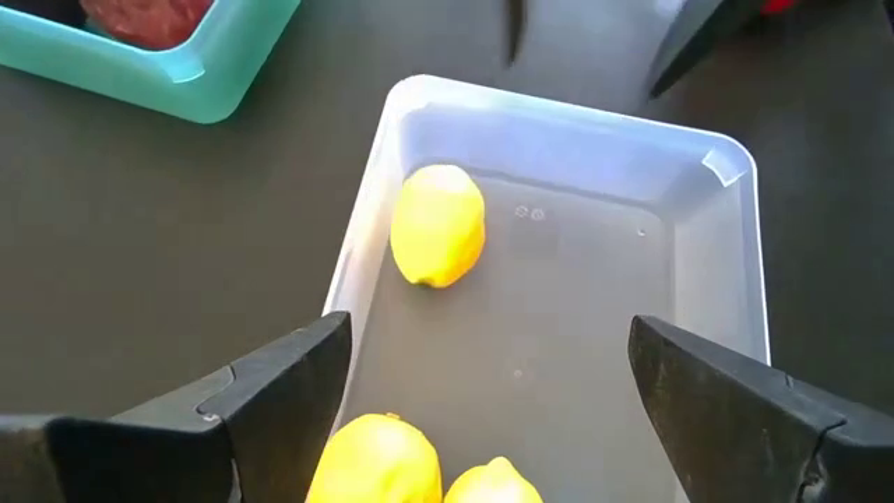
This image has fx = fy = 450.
<question>If a crop mistakenly cut the part of the teal tray at pixel (x=187, y=81) out of the photo, which half was kept, left or right?
a: left
b: right</question>
<answer>b</answer>
<question>After a quarter turn to the right, which edge would the teal tray at pixel (x=187, y=81) be closer to, the bottom or top?
a: top
b: bottom</question>
<answer>a</answer>
